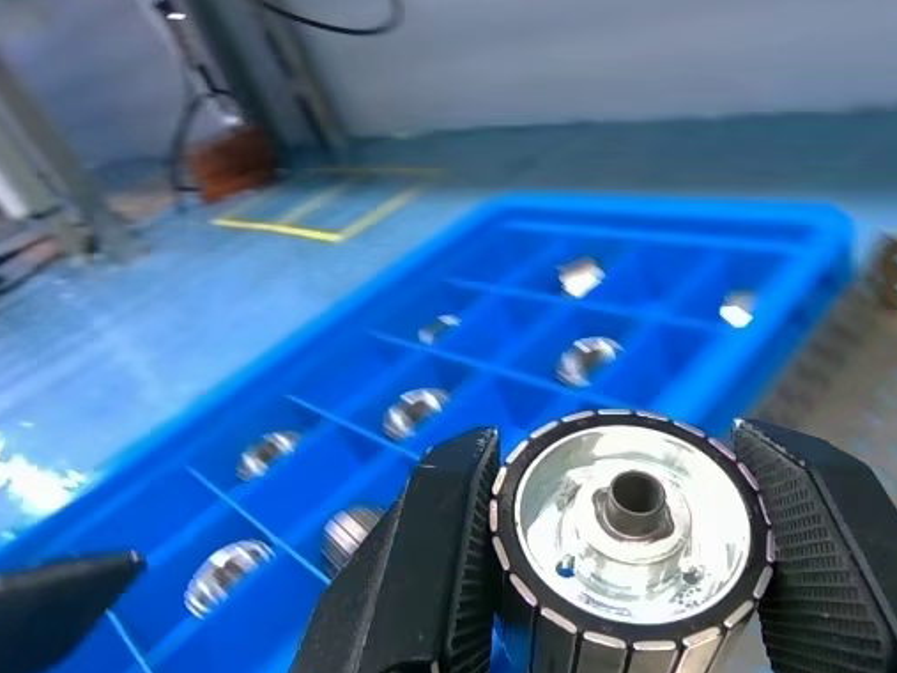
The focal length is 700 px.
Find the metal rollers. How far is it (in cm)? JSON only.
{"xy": [634, 553], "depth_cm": 7.8}
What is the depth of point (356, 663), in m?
0.06
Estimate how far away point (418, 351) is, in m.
0.36
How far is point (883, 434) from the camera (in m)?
0.27
